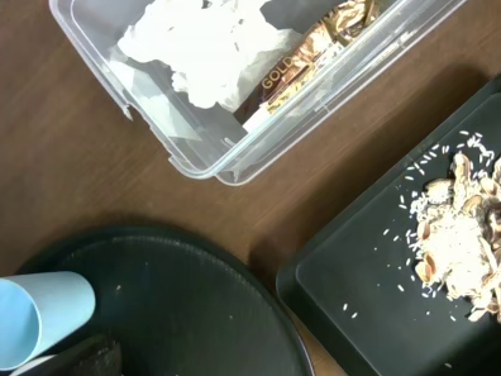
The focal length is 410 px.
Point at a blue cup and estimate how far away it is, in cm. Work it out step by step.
Location: (22, 310)
Endpoints: (22, 276), (31, 357)
Apparent span = sqrt((31 - 22)**2 + (357 - 276)**2) = 81 px
Physical span ~ 6.8 cm
Depth = focal length * physical span / apparent span = 410 * 6.8 / 81 = 34.4 cm
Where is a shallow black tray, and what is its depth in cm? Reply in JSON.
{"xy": [410, 336], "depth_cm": 36.9}
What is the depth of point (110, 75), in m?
0.297
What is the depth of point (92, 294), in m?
0.409
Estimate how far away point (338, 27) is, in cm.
33.7
